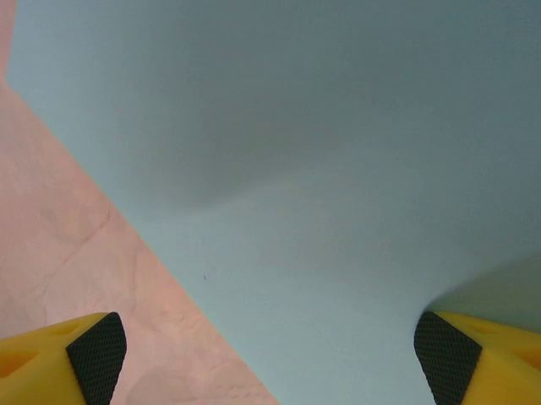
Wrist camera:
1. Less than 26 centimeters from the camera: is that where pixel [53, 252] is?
yes
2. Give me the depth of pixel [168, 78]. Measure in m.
I'd say 0.095 meters.
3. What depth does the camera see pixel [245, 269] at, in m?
Roughly 0.114 meters.
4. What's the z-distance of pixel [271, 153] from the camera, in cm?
9.0 centimeters or so.
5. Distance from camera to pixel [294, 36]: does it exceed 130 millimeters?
no
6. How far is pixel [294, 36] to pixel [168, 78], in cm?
Looks like 4.0 centimeters.
